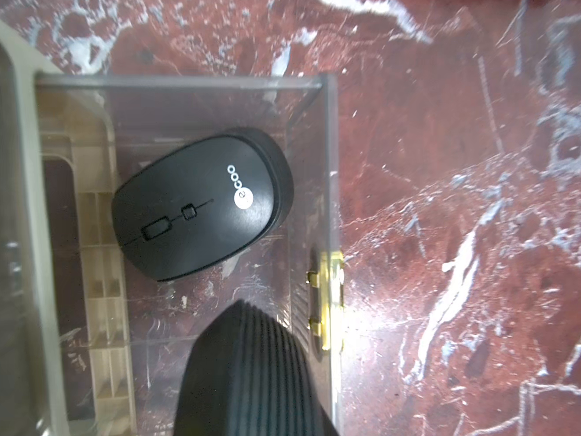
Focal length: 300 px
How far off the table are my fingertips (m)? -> ~0.102 metres
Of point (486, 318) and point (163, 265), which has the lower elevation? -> Point (486, 318)
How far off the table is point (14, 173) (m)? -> ~0.092 metres
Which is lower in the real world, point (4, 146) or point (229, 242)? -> Point (229, 242)
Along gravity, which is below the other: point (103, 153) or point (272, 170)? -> Point (103, 153)
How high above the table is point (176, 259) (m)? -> ~0.037 metres
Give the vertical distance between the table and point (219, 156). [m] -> ~0.045 metres
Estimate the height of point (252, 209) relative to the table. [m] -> ~0.044 metres
